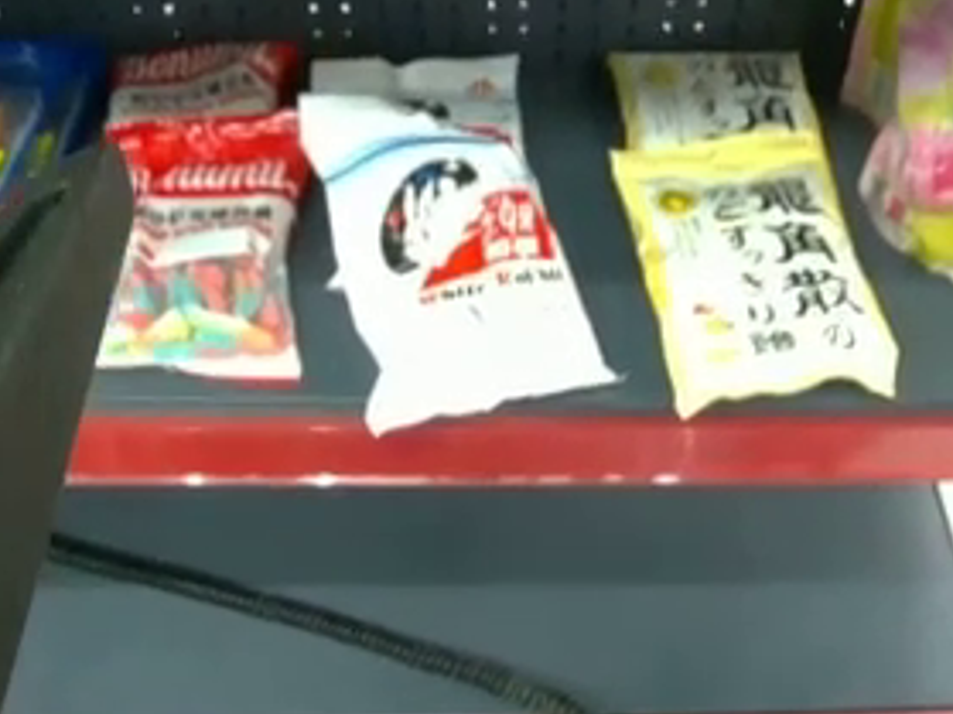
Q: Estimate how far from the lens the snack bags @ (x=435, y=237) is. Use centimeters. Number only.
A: 60.3
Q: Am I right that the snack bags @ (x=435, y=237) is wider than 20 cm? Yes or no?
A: No.
